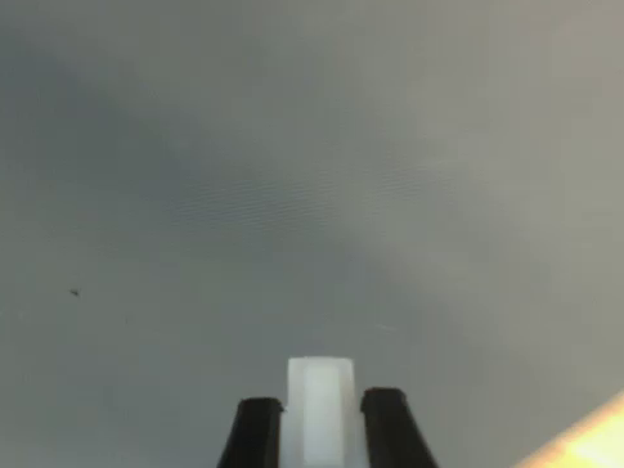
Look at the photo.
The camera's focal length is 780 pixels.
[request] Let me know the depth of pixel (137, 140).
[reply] approximately 0.152 metres
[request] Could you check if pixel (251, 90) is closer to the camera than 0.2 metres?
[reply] yep
